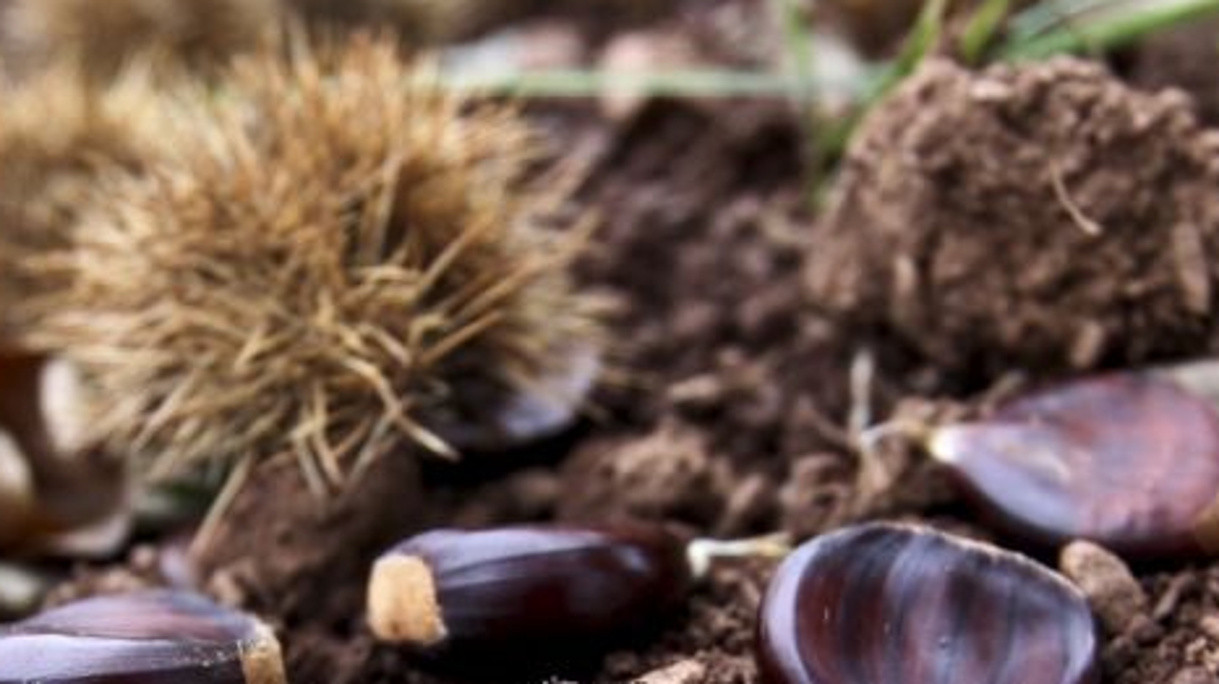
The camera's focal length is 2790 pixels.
- the spiky chestnut husk at pixel (322, 272) aperture needed: 1.9 inches
- the dirt mound at pixel (1050, 228) depth estimate: 10.2 inches
